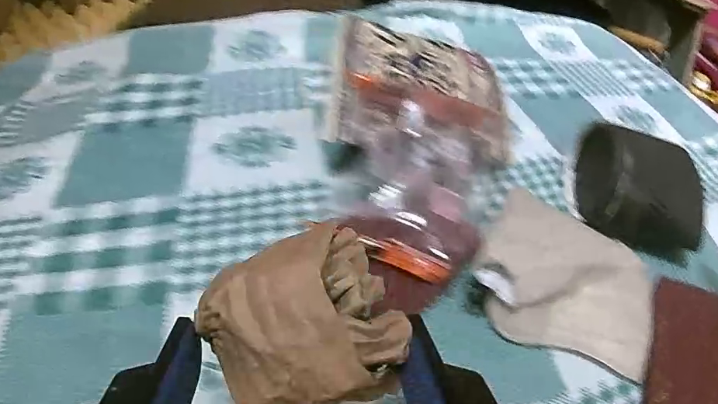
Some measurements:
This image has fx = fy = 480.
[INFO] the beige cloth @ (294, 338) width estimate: 1.7in
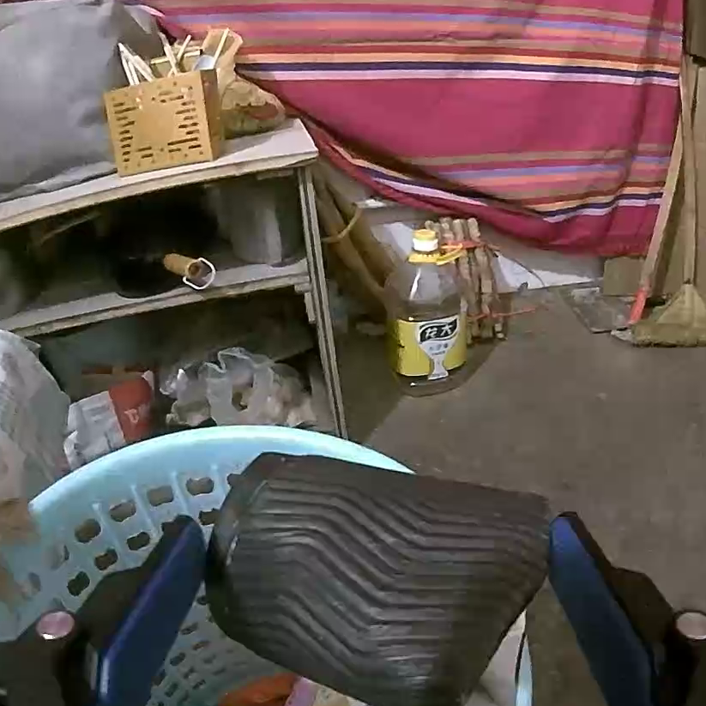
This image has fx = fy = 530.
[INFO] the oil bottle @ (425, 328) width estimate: 5.7in
